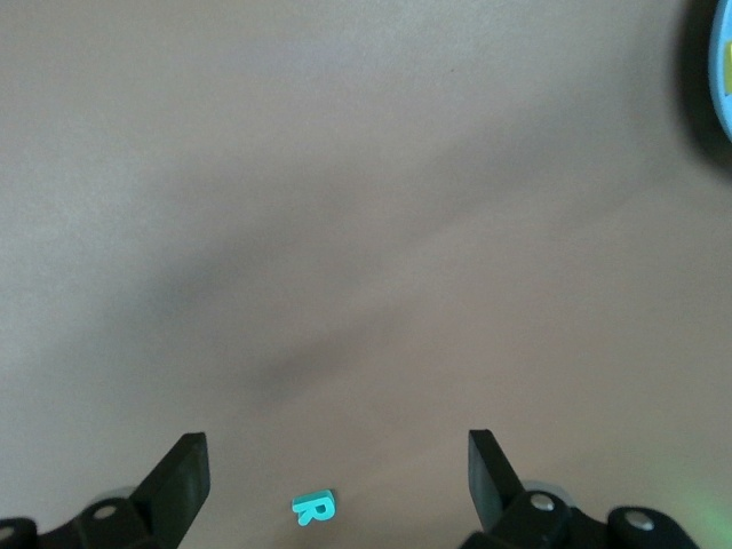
By my estimate, the spot at pixel 249,174 is twenty-eight centimetres from the camera.
Of the spot at pixel 626,21 and the spot at pixel 230,392, the one nearer the lens is the spot at pixel 626,21.
From where the picture was taken, the spot at pixel 368,308 is about thirty-one centimetres away.
The camera is separated from the spot at pixel 164,23 by twenty-four centimetres.
The vector from the spot at pixel 368,308 to the spot at pixel 209,426 has a length of sixteen centimetres.
